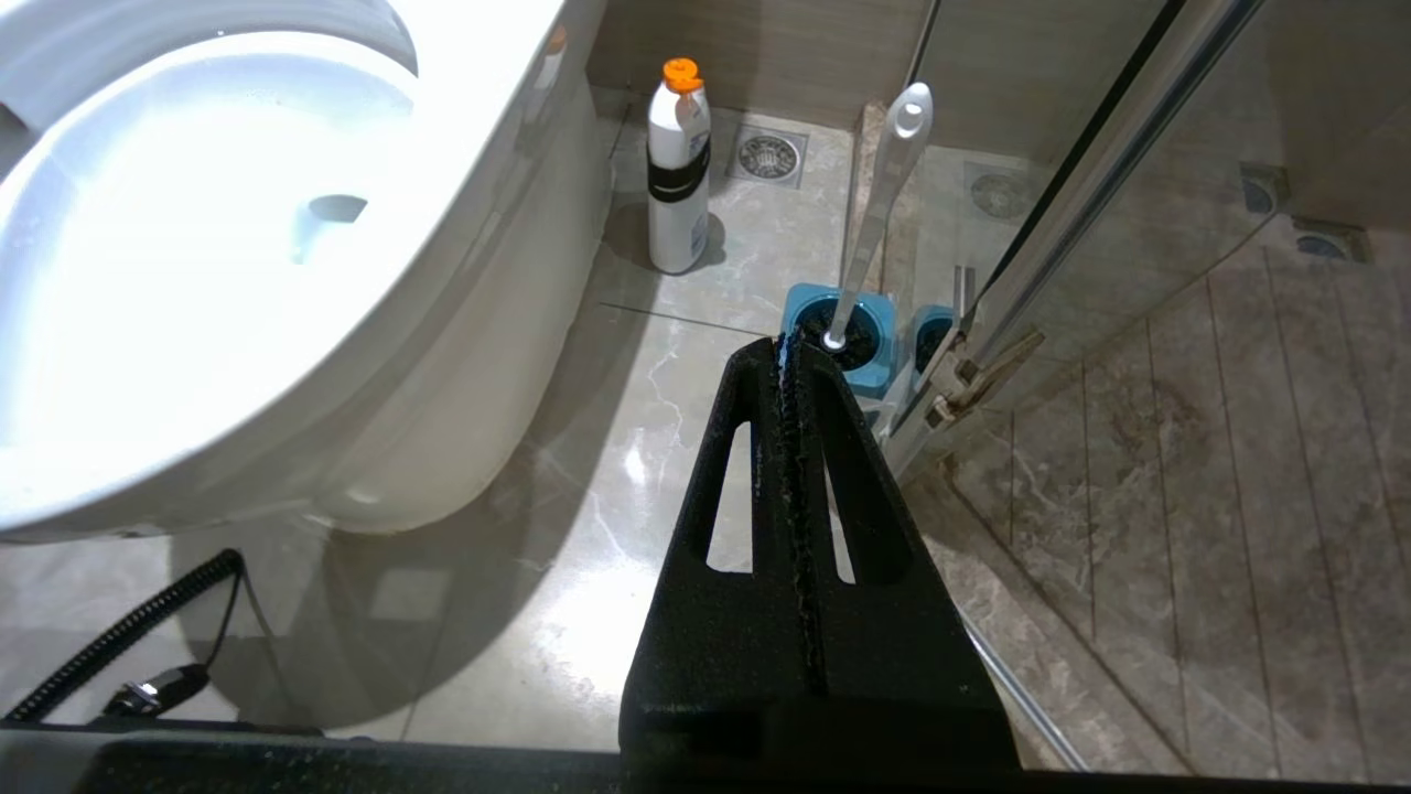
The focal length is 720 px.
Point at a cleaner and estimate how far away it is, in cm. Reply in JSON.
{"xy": [678, 117], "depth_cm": 65.3}
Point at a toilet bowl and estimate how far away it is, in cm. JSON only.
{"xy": [305, 185], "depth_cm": 59.9}
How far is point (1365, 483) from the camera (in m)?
0.742
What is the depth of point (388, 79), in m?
0.532
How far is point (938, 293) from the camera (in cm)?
51.9
